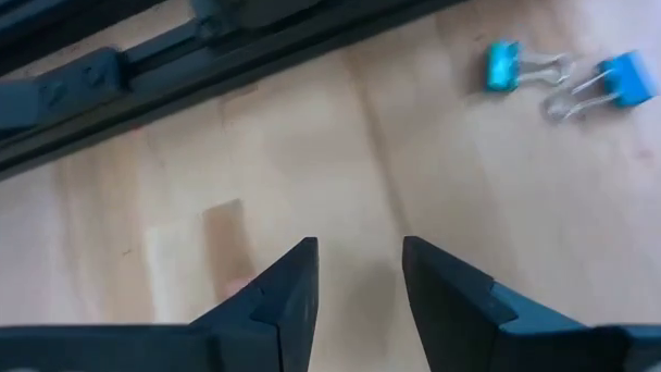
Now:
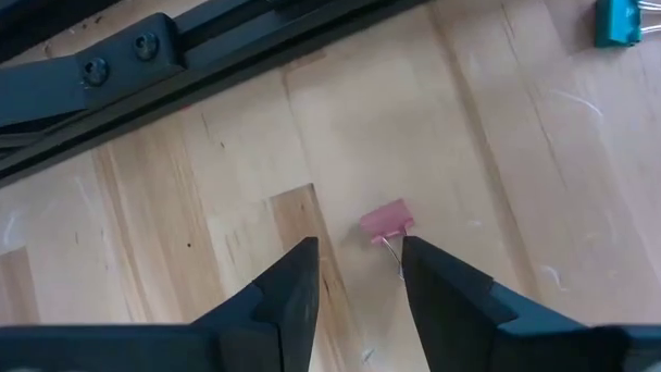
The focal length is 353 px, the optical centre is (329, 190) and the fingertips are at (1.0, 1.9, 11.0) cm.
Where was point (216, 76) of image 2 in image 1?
[160, 101]
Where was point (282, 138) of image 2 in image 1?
[215, 158]
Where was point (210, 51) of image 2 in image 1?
[152, 80]
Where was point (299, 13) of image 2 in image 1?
[227, 51]
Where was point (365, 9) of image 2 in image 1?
[288, 50]
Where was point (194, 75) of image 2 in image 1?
[138, 99]
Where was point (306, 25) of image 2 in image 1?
[234, 61]
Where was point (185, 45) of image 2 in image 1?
[133, 72]
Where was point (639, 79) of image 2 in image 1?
[520, 121]
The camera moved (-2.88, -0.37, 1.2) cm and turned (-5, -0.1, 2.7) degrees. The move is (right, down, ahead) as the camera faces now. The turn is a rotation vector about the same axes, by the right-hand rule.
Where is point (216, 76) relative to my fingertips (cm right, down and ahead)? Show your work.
In image 1: (160, 101)
Lens distortion: small
Without the rotation = (160, 101) rotated by (5, 0.1, -2.7) degrees = (152, 76)
Parallax in x = 152 - 216 = -64 px
Pixels from centre = 152 - 329 = -177 px
Depth = (focal length × move right - pixels from centre × move ahead) / parallax = (353 × (-2.88) - (-177) × 1.2) / (-64) = (-1016.64 - (-212.4)) / (-64) = -804.24 / (-64) = 12.6 cm
Right of the camera = (x - centre x) × depth / focal length = (216 - 329) × 12.6 / 353 = -4.0 cm
Down from the camera = (y - centre y) × depth / focal length = (76 - 190) × 12.6 / 353 = -4.1 cm
Offset = (right, down, depth) - fingertips = (-4.0, -4.1, 12.6) - (1.0, 1.9, 11.0) = (-5.0, -6.0, 1.6) cm
Between the fingers? no
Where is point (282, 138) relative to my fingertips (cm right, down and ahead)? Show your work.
In image 1: (215, 158)
Lens distortion: small
Without the rotation = (215, 158) rotated by (5, 0.1, -2.7) degrees = (212, 132)
Parallax in x = 212 - 282 = -70 px
Pixels from centre = 212 - 329 = -117 px
Depth = (focal length × move right - pixels from centre × move ahead) / parallax = (353 × (-2.88) - (-117) × 1.2) / (-70) = (-1016.64 - (-140.4)) / (-70) = -876.24 / (-70) = 12.5 cm
Right of the camera = (x - centre x) × depth / focal length = (282 - 329) × 12.5 / 353 = -1.7 cm
Down from the camera = (y - centre y) × depth / focal length = (138 - 190) × 12.5 / 353 = -1.8 cm
Offset = (right, down, depth) - fingertips = (-1.7, -1.8, 12.5) - (1.0, 1.9, 11.0) = (-2.7, -3.7, 1.5) cm
Between the fingers? no
